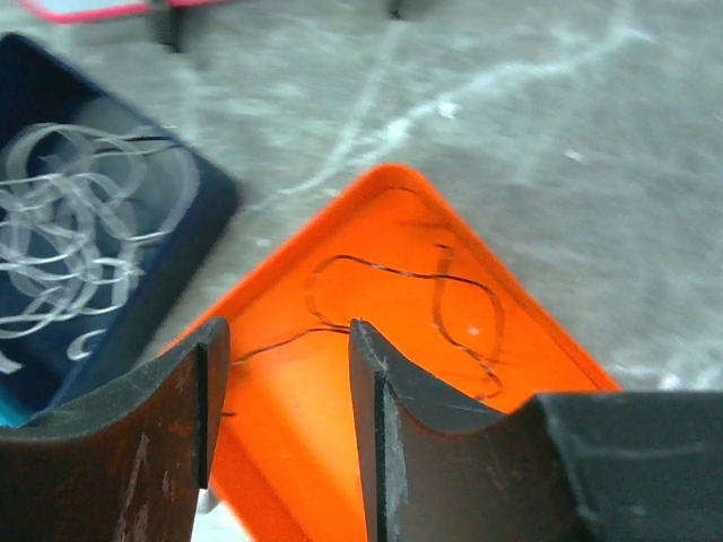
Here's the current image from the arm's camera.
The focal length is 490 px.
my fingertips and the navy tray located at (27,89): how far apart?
Roughly 31.5 cm.

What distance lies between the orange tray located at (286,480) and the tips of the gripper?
Roughly 18.5 cm.

